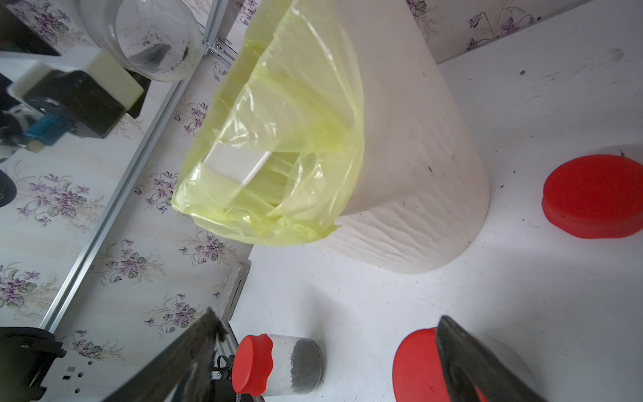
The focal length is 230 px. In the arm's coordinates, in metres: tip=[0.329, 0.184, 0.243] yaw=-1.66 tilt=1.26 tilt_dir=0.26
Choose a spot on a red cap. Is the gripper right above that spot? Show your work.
Red cap: at (418, 379)
Where the gripper would land: (497, 361)
Error right in the image ≈ -0.020 m
Error up in the image ≈ -0.015 m
Image right, in the arm's axes = (cos(yaw), sin(yaw)) = (cos(-1.66), sin(-1.66)) = (-0.089, -0.996)
Image up, in the arm's axes = (-sin(yaw), cos(yaw)) = (0.996, -0.089)
Move = error right * image right + error up * image up = -0.020 * (-0.089, -0.996) + (-0.015) * (0.996, -0.089) = (-0.013, 0.021) m
Goal = tip + move = (0.329, 0.184) + (-0.013, 0.021) = (0.316, 0.205) m
Distance to move = sqrt((-0.013)^2 + 0.021^2) = 0.025 m
Lined up (within 0.02 m)? 0.025 >= 0.02, so no
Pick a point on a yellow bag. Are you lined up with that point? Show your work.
Yellow bag: at (284, 119)
Where the gripper would land: (497, 361)
Error right in the image ≈ 0.014 m, ignoring height (the point only appears left of the landing spot because of the viewpoint)
Error up in the image ≈ 0.081 m
Image right, in the arm's axes = (cos(yaw), sin(yaw)) = (cos(-1.66), sin(-1.66)) = (-0.089, -0.996)
Image up, in the arm's axes = (-sin(yaw), cos(yaw)) = (0.996, -0.089)
Move = error right * image right + error up * image up = 0.014 * (-0.089, -0.996) + 0.081 * (0.996, -0.089) = (0.079, -0.021) m
Goal = tip + move = (0.329, 0.184) + (0.079, -0.021) = (0.408, 0.163) m
Distance to move = sqrt(0.079^2 + (-0.021)^2) = 0.082 m
Lined up (within 0.02 m)? 0.082 >= 0.02, so no
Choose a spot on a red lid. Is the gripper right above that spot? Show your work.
Red lid: at (253, 359)
Where the gripper would land: (497, 361)
Error right in the image ≈ -0.258 m
Error up in the image ≈ 0.005 m
Image right, in the arm's axes = (cos(yaw), sin(yaw)) = (cos(-1.66), sin(-1.66)) = (-0.089, -0.996)
Image up, in the arm's axes = (-sin(yaw), cos(yaw)) = (0.996, -0.089)
Move = error right * image right + error up * image up = -0.258 * (-0.089, -0.996) + 0.005 * (0.996, -0.089) = (0.028, 0.257) m
Goal = tip + move = (0.329, 0.184) + (0.028, 0.257) = (0.357, 0.441) m
Distance to move = sqrt(0.028^2 + 0.257^2) = 0.259 m
Lined up (within 0.02 m)? 0.259 >= 0.02, so no
